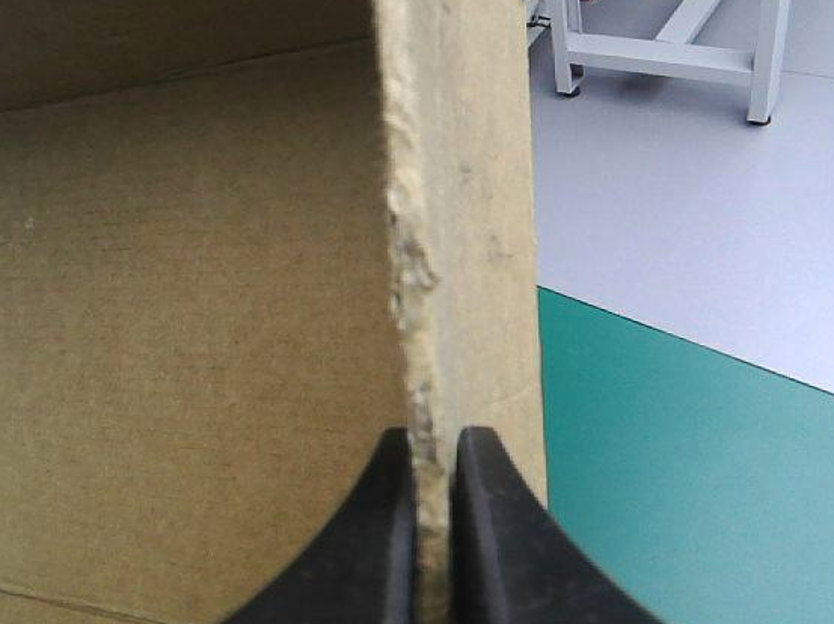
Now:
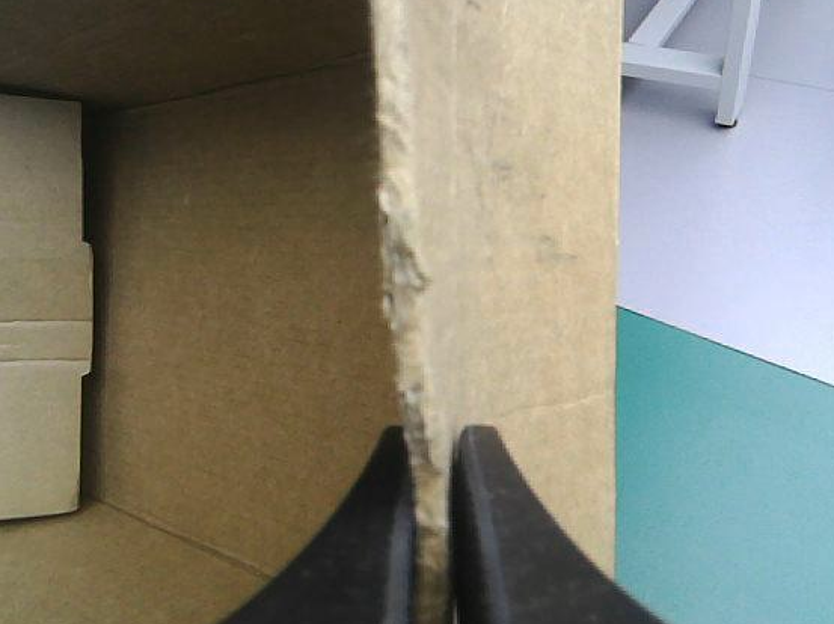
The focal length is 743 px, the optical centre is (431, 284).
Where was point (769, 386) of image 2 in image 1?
[782, 401]
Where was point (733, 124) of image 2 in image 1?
[767, 121]
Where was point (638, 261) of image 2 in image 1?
[668, 265]
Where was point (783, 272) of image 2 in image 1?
[821, 273]
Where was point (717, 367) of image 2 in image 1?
[725, 380]
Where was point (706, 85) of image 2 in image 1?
[737, 82]
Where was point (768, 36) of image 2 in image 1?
[802, 30]
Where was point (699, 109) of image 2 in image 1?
[731, 106]
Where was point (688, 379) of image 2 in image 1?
[694, 394]
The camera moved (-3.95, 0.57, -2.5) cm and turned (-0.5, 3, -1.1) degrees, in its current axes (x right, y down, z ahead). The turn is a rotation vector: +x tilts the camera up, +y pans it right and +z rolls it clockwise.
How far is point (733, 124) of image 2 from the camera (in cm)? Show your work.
Same point in image 1: (767, 121)
Lens distortion: small
With the camera's turn undone = (767, 121) rotated by (0.5, -3, 1.1) degrees = (725, 124)
Disparity in x = 725 - 733 = -8 px, too small to triangulate
Estimated depth: about 232.3 cm
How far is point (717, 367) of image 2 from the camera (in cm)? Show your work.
Same point in image 1: (725, 380)
Lens distortion: small
With the camera's turn undone = (725, 380) rotated by (0.5, -3, 1.1) degrees = (679, 377)
Disparity in x = 679 - 717 = -38 px
Pixels from centre = 679 - 431 = 248 px
Depth = (focal length * move right - pixels from centre * move ahead) / disparity = (743 * (-3.95) - 248 * (-2.5)) / (-38) = (-2934.85 - (-620)) / (-38) = -2314.85 / (-38) = 60.9 cm
